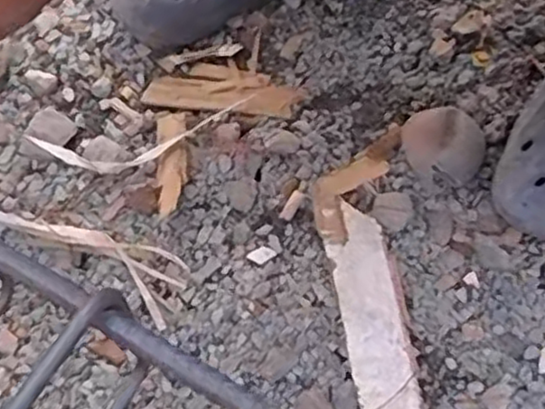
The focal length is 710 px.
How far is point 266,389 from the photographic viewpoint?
455mm

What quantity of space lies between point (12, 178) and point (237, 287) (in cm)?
20.2

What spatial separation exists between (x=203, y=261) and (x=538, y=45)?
1.046ft

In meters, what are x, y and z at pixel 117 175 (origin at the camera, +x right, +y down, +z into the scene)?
(-0.119, -0.022, 0.537)

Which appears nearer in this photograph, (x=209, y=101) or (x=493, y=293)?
(x=493, y=293)

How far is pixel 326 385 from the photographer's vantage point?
0.453m

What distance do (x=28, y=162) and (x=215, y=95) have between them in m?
0.158

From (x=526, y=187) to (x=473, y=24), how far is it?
171 mm

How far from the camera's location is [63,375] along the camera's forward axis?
47.0 cm

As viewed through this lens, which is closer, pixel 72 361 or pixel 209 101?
pixel 72 361

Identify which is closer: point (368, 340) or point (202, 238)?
point (368, 340)

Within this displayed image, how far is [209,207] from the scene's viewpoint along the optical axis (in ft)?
1.752

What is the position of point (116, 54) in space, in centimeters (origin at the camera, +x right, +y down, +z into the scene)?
(-13.6, -13.1, 61.5)

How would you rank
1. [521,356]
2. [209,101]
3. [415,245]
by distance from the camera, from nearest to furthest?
[521,356], [415,245], [209,101]

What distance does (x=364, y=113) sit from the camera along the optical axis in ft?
1.858

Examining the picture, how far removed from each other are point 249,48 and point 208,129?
0.095 m

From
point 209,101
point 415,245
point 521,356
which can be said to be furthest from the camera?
point 209,101

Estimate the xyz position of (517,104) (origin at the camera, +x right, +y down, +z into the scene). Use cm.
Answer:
(18.7, -7.6, 54.4)

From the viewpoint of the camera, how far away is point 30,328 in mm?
495

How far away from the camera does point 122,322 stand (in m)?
0.263

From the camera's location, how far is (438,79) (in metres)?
0.563

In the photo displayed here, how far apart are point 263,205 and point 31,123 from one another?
206 mm

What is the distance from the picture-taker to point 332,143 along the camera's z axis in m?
0.545
